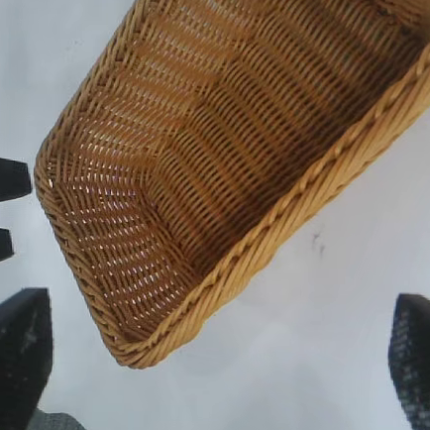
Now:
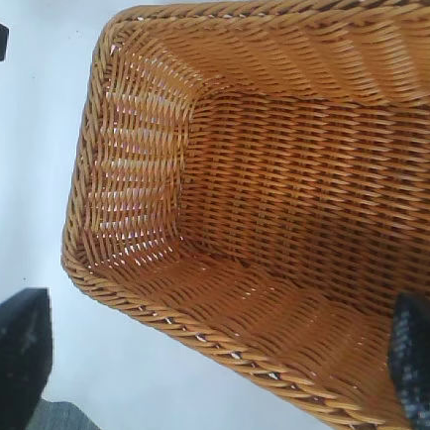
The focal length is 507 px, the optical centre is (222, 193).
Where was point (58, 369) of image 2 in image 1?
[53, 381]
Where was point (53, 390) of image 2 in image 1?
[48, 403]
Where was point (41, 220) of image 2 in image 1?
[36, 231]
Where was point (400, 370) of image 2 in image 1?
on the gripper
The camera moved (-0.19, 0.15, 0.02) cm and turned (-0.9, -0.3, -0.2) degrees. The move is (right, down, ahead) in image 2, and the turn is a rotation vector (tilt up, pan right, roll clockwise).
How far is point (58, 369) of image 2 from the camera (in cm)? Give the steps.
Match in image 1: (53, 381)
Lens distortion: small
Corrected for the turn = (53, 381) rotated by (0.9, 0.3, 0.2) degrees = (56, 371)
Shift in x = 56 - 58 = -2 px, too small to triangulate
Depth by eye: about 45.9 cm
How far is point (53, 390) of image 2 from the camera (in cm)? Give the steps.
Match in image 1: (48, 403)
Lens distortion: small
Corrected for the turn = (48, 403) rotated by (0.9, 0.3, 0.2) degrees = (51, 393)
Shift in y = 393 - 390 = 3 px, too small to triangulate
Depth by eye: about 46.0 cm
